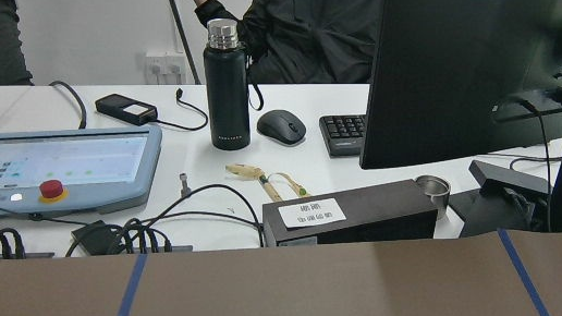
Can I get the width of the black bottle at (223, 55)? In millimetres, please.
about 66 mm
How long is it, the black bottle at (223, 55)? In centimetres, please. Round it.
about 23 cm
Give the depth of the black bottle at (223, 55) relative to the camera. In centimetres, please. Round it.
about 83 cm
